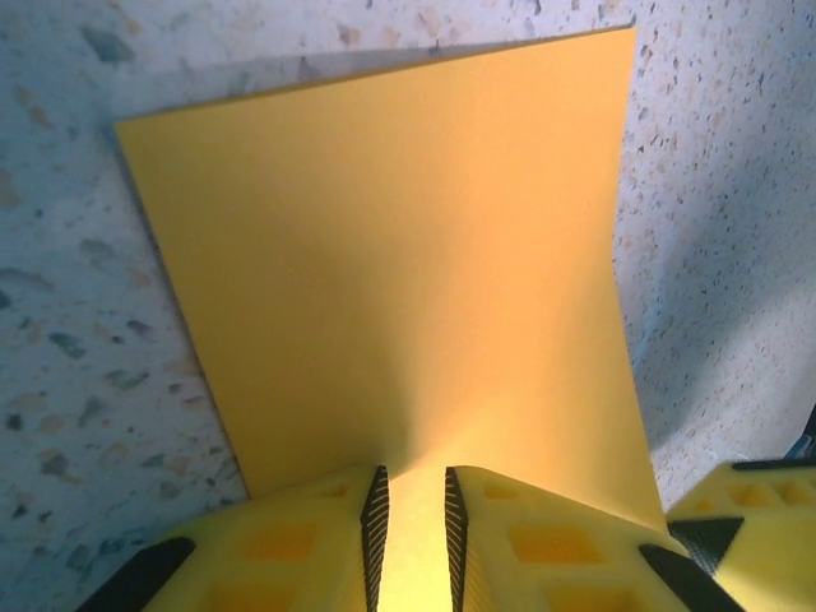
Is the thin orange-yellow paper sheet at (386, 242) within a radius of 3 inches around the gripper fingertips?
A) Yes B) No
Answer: A
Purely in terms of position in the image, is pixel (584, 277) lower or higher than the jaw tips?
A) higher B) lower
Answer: A
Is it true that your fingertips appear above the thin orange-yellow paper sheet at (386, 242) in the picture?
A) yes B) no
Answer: B
